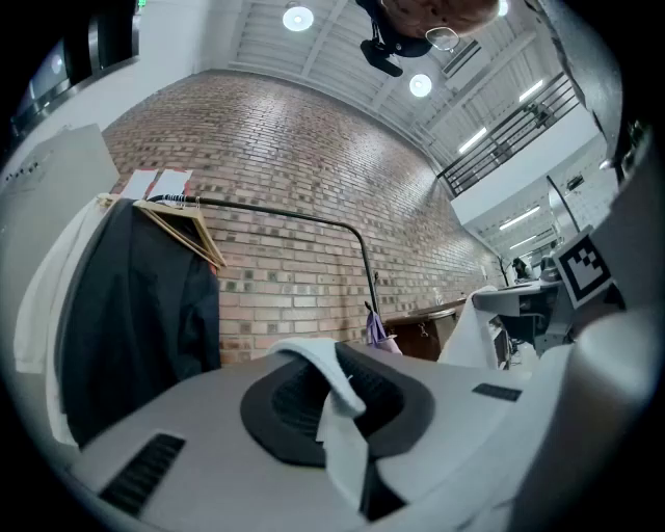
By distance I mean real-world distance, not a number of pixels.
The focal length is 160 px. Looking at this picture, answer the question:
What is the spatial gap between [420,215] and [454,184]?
260.3 centimetres

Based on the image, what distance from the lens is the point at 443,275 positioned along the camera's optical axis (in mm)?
1496

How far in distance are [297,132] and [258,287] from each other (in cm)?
152.9

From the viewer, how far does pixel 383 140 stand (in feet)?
7.79

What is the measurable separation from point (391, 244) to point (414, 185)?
1514 mm

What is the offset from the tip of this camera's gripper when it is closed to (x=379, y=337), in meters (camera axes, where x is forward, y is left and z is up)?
(0.480, -0.191, -0.259)

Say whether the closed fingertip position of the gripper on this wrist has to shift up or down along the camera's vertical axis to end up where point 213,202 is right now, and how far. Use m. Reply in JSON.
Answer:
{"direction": "up", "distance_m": 0.294}

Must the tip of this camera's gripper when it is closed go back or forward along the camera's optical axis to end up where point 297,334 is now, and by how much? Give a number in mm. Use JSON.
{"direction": "forward", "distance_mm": 569}

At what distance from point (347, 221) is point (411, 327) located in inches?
30.74

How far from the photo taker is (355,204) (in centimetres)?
120.6

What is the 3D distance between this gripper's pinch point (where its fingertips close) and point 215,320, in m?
0.57

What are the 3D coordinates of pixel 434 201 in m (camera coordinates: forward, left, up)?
(2.285, -1.766, 1.030)

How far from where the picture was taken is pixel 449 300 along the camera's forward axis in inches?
55.23

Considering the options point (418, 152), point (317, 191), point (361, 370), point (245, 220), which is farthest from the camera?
point (418, 152)

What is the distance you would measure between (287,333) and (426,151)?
6.01 m

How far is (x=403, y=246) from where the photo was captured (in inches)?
51.36

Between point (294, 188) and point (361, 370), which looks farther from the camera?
point (294, 188)

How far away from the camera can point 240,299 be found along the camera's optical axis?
62.0cm

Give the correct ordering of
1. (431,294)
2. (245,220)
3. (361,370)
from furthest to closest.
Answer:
(431,294) → (245,220) → (361,370)

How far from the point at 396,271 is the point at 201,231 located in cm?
120.2

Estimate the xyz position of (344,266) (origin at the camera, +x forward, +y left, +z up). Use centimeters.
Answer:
(93.4, -8.0, -3.1)

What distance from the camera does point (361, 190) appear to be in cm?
131.9

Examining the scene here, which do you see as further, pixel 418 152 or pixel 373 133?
pixel 418 152

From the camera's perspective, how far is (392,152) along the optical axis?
89.48 inches

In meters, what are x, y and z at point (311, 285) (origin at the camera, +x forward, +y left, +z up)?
(0.798, 0.104, -0.124)

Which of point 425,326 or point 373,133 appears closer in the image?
point 425,326

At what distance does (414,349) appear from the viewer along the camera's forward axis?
64.1 centimetres
